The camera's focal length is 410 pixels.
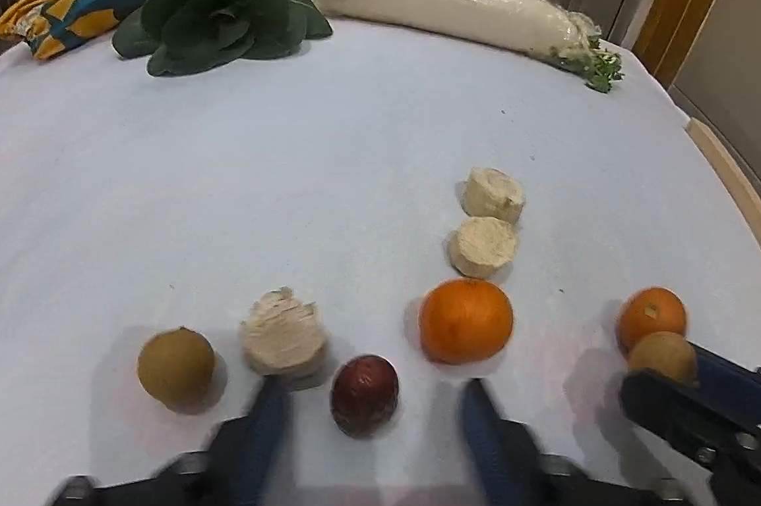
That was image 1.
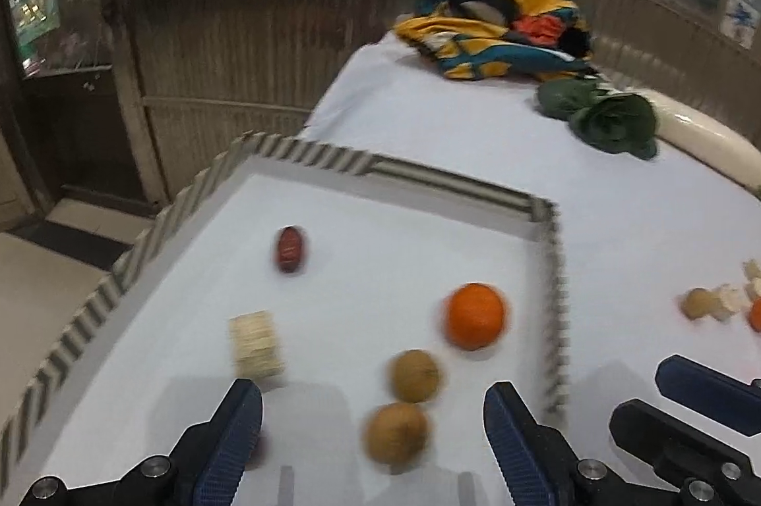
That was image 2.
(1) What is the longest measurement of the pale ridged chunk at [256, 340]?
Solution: ~3.1 centimeters.
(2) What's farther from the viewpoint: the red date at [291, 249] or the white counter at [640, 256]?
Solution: The white counter.
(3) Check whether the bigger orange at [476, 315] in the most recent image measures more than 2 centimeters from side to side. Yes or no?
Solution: Yes.
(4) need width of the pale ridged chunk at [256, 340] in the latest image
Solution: ~2.1 centimeters.
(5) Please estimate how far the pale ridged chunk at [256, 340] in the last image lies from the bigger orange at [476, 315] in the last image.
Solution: ~10.4 centimeters.
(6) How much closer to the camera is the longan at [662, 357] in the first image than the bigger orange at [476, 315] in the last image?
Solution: 8.1 centimeters.
